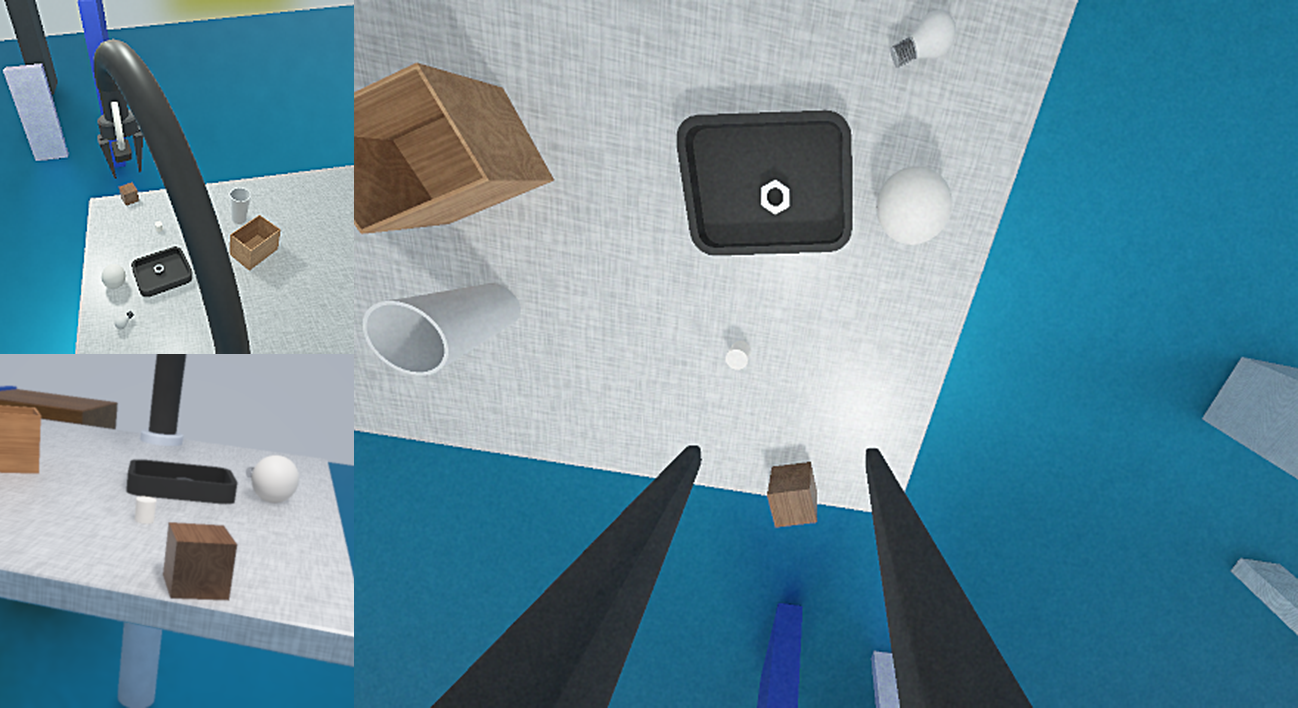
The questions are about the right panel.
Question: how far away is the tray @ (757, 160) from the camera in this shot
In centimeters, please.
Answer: 39

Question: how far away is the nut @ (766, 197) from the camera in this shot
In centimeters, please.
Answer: 39

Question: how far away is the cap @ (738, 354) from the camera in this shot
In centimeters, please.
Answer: 44

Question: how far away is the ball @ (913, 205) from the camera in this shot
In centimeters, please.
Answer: 34

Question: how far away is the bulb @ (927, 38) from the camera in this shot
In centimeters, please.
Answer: 33

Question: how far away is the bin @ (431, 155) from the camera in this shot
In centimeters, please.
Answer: 38

